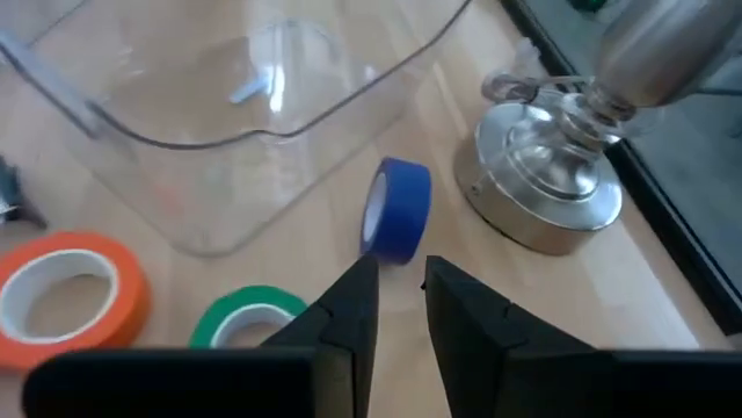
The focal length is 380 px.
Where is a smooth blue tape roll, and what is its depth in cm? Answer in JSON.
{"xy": [398, 209], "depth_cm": 20.4}
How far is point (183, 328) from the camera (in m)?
0.192
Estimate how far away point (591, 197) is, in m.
0.274
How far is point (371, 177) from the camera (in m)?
0.279
